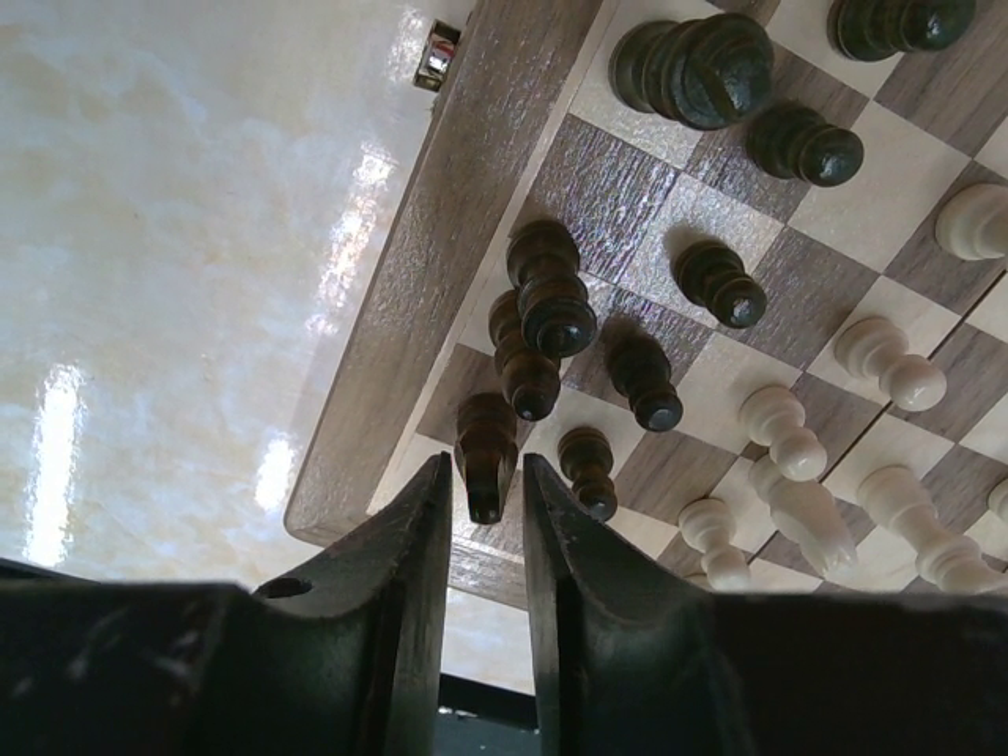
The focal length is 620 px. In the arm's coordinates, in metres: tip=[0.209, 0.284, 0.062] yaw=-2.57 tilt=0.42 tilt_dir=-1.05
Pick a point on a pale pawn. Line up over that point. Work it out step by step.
Pale pawn: at (873, 347)
Going straight down, the gripper lands at: (488, 466)
Error right in the picture ≈ 0.097 m
Error up in the picture ≈ 0.025 m
Picture right, in the arm's axes = (cos(yaw), sin(yaw)) = (cos(-2.57), sin(-2.57)) = (-0.841, -0.541)
Picture up, in the arm's axes = (-sin(yaw), cos(yaw)) = (0.541, -0.841)
Move = error right · picture right + error up · picture up = 0.097 · (-0.841, -0.541) + 0.025 · (0.541, -0.841) = (-0.068, -0.074) m
Goal = tip + move = (0.209, 0.284) + (-0.068, -0.074) = (0.141, 0.210) m
Distance to move = √((-0.068)² + (-0.074)²) = 0.100 m
Lined up already (within 0.02 m)? 0.100 ≥ 0.02, so no
